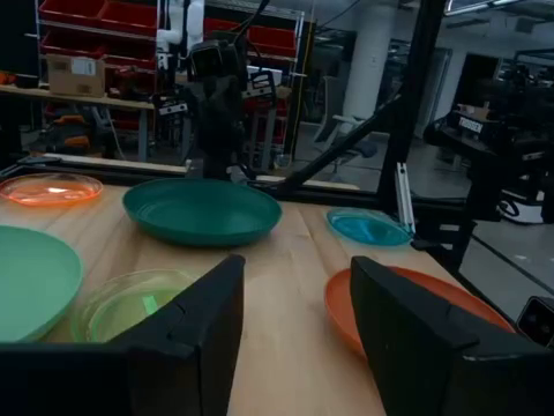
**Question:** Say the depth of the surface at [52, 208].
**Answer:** 0.575 meters

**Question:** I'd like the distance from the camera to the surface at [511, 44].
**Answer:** 4.857 meters

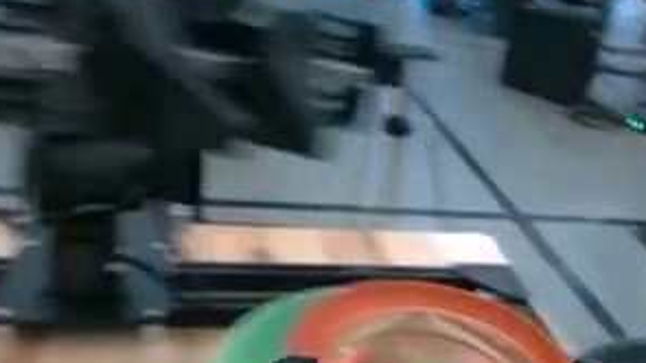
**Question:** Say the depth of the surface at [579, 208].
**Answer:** 3.083 meters

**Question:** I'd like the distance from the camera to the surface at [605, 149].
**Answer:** 3.875 meters

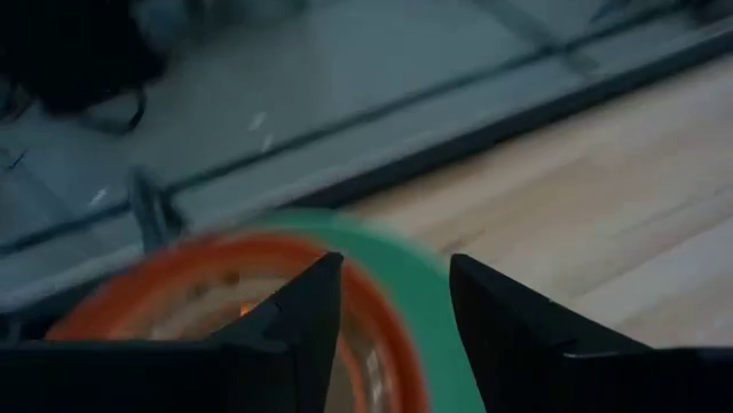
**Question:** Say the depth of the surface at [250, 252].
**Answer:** 0.197 meters

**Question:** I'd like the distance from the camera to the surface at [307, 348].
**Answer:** 0.065 meters

